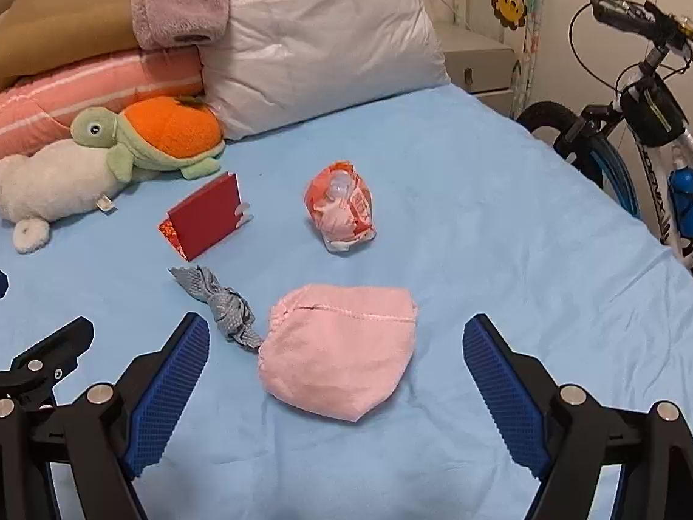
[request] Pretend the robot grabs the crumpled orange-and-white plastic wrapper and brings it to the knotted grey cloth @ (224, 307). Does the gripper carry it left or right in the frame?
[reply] left
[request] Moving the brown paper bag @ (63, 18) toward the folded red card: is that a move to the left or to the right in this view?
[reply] right
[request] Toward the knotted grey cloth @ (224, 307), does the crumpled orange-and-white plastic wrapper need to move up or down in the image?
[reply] down
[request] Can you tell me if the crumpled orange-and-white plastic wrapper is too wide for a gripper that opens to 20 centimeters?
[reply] no
